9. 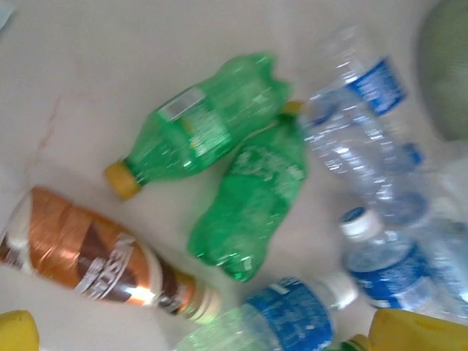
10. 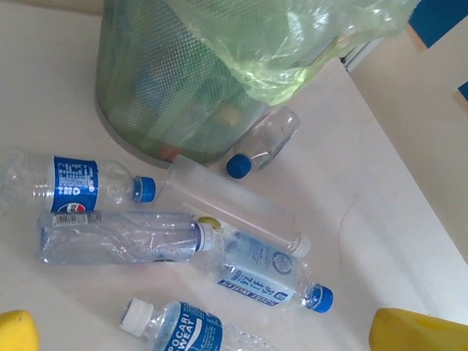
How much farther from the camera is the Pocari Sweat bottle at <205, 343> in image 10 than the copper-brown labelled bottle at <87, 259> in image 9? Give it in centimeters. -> 8.6 centimeters
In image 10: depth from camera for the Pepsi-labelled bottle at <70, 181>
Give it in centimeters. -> 32.1 centimeters
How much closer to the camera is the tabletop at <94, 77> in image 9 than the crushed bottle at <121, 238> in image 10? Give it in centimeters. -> 4.7 centimeters
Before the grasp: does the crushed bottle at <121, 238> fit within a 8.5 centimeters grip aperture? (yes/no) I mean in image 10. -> Yes
